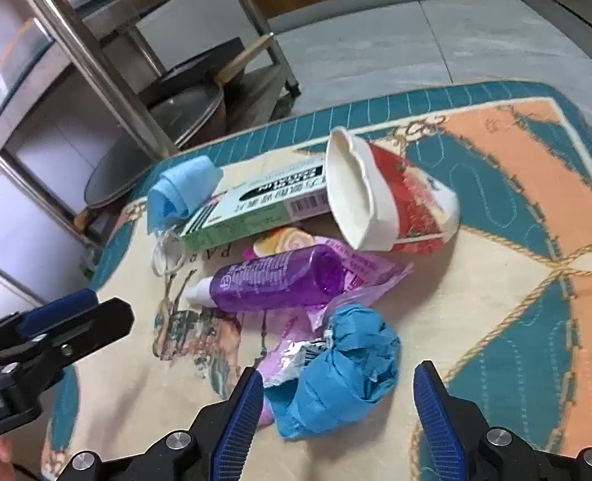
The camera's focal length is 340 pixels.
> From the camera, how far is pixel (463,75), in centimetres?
70.0 cm
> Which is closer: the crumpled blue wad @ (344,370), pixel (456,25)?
The crumpled blue wad @ (344,370)
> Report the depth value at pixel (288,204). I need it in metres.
0.219 m
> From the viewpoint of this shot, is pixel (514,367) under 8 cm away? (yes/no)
No
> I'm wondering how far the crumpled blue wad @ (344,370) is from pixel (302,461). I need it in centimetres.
6.4 cm
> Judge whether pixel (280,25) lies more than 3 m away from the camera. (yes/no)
No
